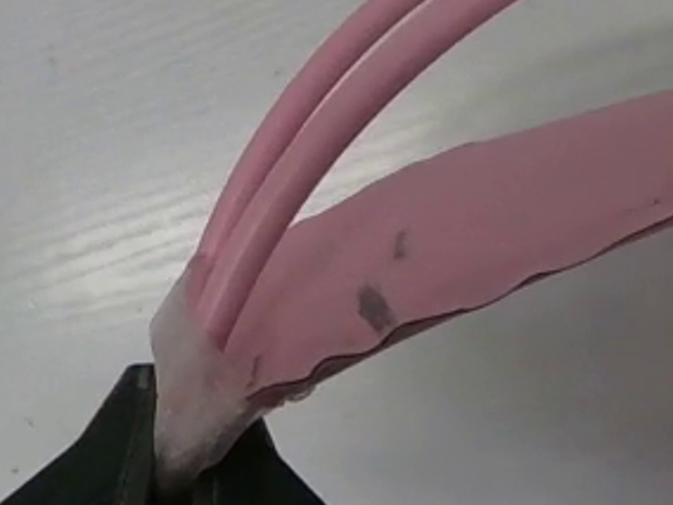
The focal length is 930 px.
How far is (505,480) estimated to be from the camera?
0.967ft

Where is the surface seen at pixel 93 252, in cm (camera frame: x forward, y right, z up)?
(30.9, -8.2, 0.0)

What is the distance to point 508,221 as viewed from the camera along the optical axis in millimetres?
118

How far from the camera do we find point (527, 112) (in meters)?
0.287

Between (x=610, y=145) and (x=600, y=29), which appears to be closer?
(x=610, y=145)

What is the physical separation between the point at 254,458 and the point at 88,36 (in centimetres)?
23.5

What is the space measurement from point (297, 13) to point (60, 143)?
90 millimetres

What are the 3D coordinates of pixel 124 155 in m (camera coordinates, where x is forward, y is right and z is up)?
(0.306, -0.071, 0.032)

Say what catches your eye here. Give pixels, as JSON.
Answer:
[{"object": "flat pink band", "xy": [536, 186]}]

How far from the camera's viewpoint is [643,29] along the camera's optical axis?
28.1 centimetres

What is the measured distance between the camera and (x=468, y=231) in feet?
0.385

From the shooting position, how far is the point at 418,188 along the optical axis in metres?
0.127

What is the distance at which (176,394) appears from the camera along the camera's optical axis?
11.0 centimetres

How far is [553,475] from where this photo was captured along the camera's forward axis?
0.292m

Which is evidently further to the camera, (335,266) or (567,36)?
(567,36)

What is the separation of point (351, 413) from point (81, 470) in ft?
0.683

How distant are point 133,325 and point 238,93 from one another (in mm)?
84

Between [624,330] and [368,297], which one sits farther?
[624,330]
